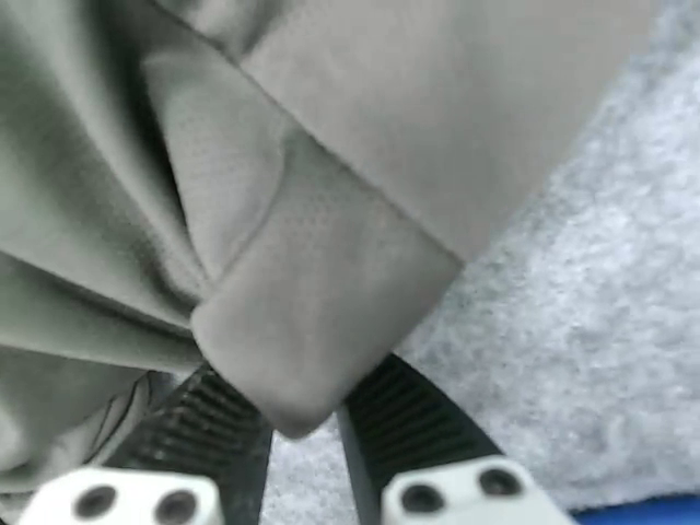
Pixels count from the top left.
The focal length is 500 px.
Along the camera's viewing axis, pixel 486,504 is 7.1 cm out.
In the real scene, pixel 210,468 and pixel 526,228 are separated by 6.7 cm, point to point.
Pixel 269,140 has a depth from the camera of 8.2 cm.
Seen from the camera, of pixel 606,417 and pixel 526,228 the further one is pixel 606,417.
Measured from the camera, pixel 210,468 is 8.2 cm away.
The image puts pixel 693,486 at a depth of 11.4 cm.
